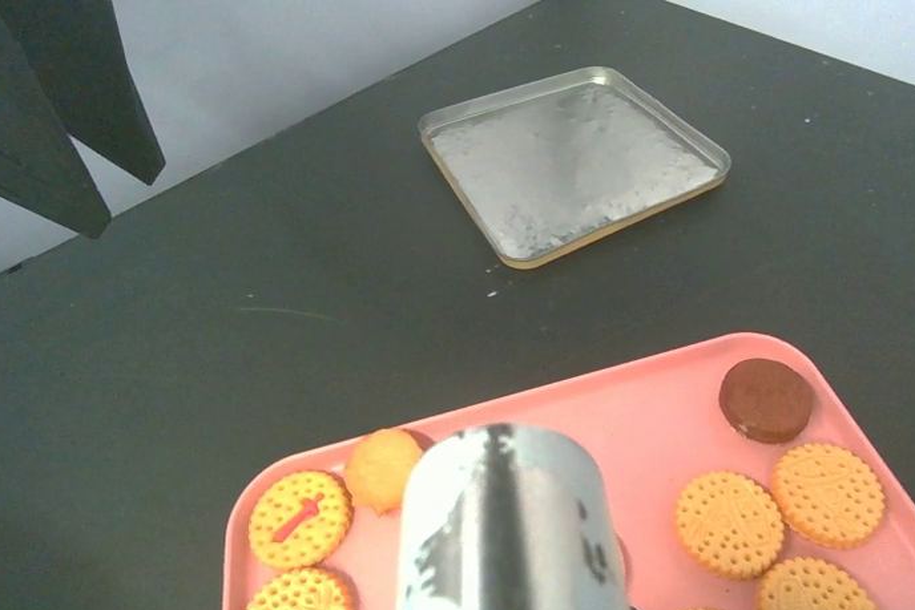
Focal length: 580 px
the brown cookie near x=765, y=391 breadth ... 4.3 cm
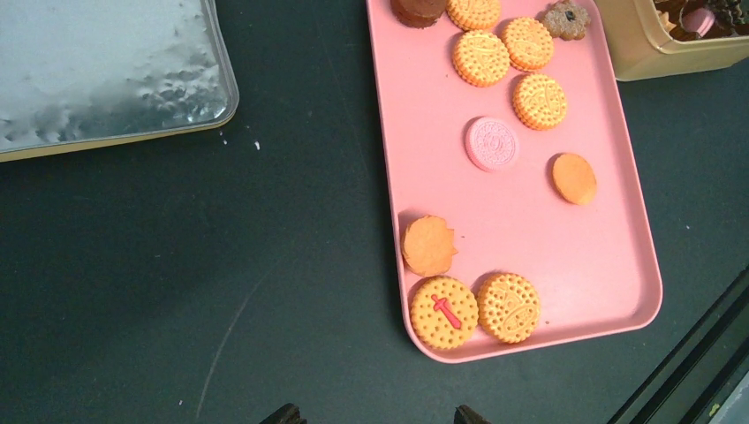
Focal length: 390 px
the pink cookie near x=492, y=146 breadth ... 4.2 cm
